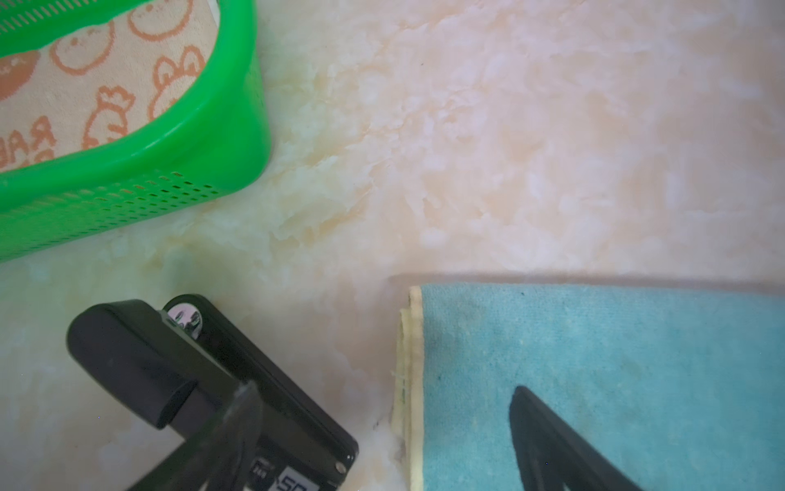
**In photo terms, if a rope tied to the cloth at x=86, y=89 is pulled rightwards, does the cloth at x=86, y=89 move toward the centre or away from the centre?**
toward the centre

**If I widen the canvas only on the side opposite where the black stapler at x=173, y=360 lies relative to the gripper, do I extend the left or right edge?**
right

